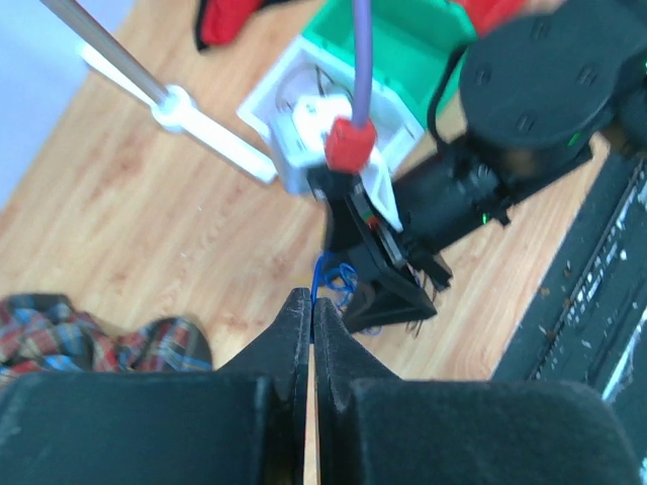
Q: Give the depth of the spot at pixel (416, 263) relative to the camera.
A: Its depth is about 26.0 centimeters.
Q: Give the depth of the spot at pixel (606, 123) relative to the camera.
A: Its depth is about 22.3 centimeters.
Q: Give the depth of the spot at pixel (607, 312) relative to the camera.
A: Its depth is about 46.3 centimeters.
Q: Give the depth of the spot at pixel (182, 405) relative to the camera.
A: Its depth is about 3.2 centimeters.
Q: Give the depth of the spot at pixel (297, 371) relative to the camera.
A: Its depth is about 8.1 centimeters.
Q: Give the depth of the spot at pixel (50, 357) relative to the camera.
A: Its depth is about 50.2 centimeters.
Q: depth of the spot at pixel (633, 207)
A: The depth is 48.1 centimeters.
